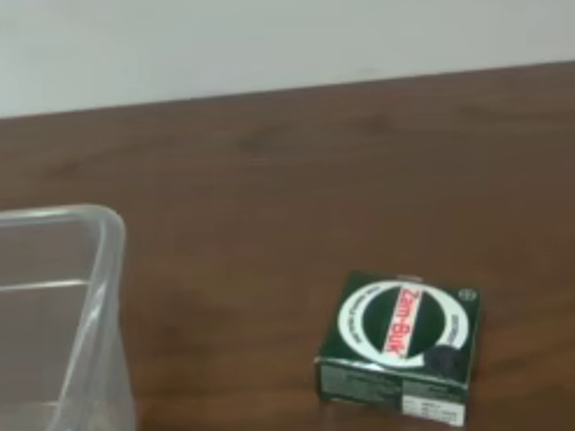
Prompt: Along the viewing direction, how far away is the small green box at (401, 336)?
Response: Approx. 32.1 cm

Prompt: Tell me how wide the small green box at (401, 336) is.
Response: Approx. 6.0 cm

